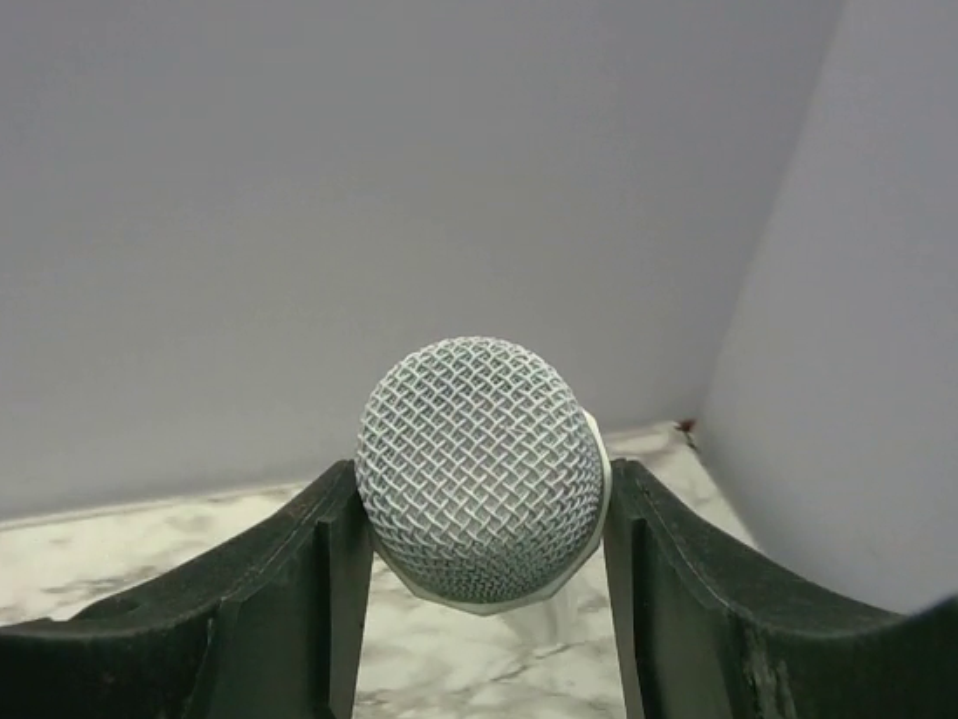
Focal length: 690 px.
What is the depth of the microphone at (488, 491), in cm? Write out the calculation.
Actual size ≈ 5.1 cm
Endpoints: (444, 341), (522, 606)
Size in the image = √((522 - 444)² + (606 - 341)²) = 276 px
Depth = focal length × actual size / size in the image = 690 × 5.1 / 276 = 12.7 cm
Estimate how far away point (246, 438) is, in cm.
62.5
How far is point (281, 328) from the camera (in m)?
0.566
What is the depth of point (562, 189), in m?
0.563
